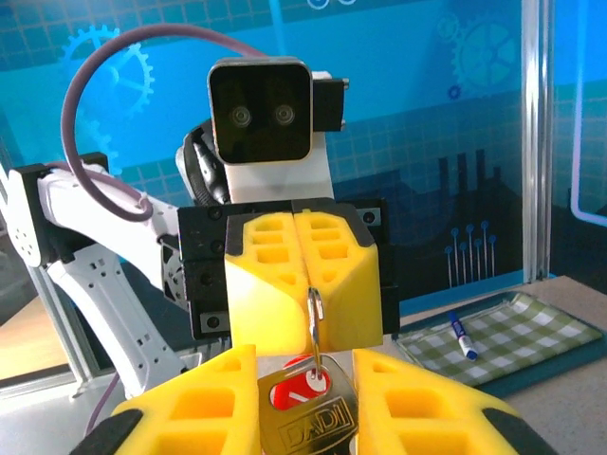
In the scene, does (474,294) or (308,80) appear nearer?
(308,80)

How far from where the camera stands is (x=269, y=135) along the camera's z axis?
0.530ft

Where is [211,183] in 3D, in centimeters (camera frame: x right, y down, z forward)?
(-5.9, -3.1, 23.8)

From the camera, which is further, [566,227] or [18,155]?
[566,227]

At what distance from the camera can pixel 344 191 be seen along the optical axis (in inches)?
29.93

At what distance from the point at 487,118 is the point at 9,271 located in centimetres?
355.9

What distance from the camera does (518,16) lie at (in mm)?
724

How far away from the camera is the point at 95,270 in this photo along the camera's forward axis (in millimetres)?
424

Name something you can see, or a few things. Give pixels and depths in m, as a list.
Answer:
- pen [464, 336]: 0.640 m
- table [568, 402]: 0.503 m
- tray [517, 378]: 0.552 m

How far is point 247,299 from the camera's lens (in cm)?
10.7

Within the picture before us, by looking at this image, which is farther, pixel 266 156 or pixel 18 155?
pixel 18 155

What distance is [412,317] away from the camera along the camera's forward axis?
30.10 inches

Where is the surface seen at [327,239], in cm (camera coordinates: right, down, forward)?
(0.8, 0.3, 13.4)

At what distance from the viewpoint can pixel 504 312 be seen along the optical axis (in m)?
0.71

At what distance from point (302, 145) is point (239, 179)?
0.104ft

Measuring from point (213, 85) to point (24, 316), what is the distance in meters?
1.20

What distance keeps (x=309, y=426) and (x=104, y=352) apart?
2.726ft

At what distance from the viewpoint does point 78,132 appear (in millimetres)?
651
